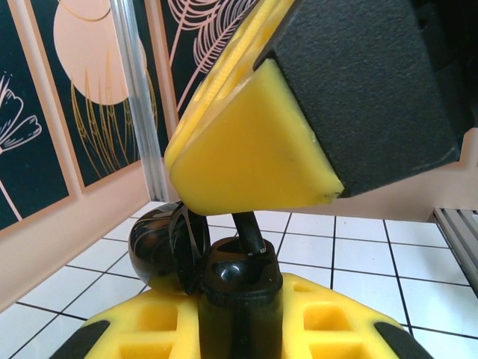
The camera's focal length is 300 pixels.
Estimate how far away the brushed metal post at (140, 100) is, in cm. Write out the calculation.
Actual size ≈ 5.8 cm
Edges: (128, 103), (150, 98)
Apparent size = √((150 − 128)² + (103 − 98)²) = 23 px
Distance = focal length × actual size ÷ apparent size = 300 × 5.8 ÷ 23 = 75.7 cm
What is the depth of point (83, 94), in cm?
64.5
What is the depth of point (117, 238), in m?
0.66
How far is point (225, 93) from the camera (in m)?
0.07
